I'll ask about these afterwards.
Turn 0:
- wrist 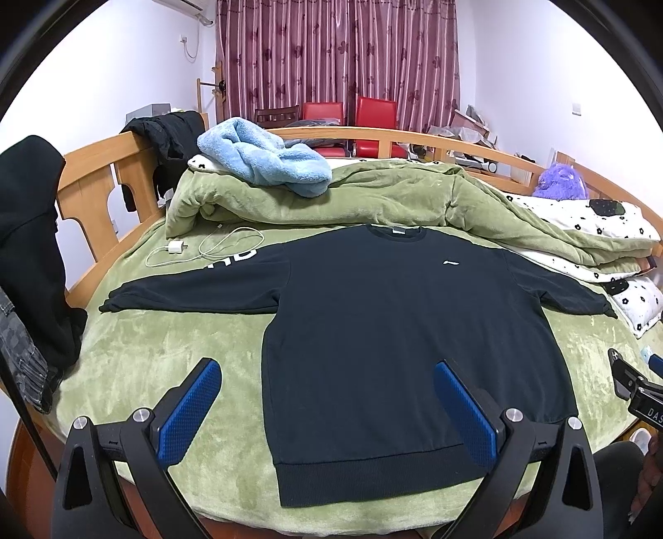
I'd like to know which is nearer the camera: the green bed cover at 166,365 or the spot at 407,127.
The green bed cover at 166,365.

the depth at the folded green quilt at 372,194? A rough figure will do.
753 mm.

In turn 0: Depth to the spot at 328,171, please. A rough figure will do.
684 mm.

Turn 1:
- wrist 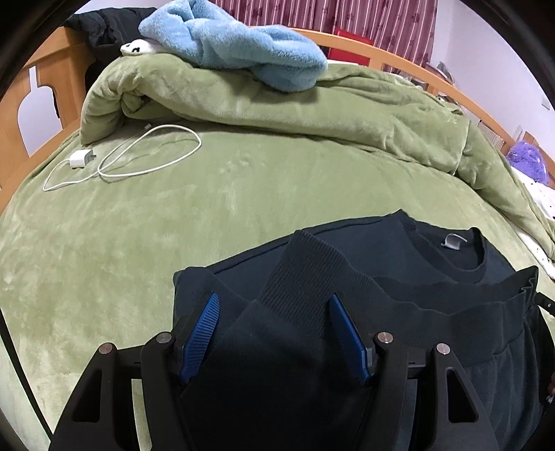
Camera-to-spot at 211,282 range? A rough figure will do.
139 mm.

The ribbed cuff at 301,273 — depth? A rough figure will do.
123 mm.

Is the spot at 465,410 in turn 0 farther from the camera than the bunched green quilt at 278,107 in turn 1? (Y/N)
N.

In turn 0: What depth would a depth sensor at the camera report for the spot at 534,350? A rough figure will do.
350 mm.

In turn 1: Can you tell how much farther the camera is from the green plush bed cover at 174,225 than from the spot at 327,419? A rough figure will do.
105 mm.

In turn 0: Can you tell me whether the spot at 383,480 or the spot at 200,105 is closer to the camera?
The spot at 383,480.

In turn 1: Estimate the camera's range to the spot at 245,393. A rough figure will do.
91 mm.

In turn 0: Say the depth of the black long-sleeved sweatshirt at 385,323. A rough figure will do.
426 mm.

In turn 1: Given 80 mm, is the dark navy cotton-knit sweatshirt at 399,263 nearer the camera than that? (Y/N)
N.

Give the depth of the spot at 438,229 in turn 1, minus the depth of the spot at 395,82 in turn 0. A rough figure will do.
-1534 mm.

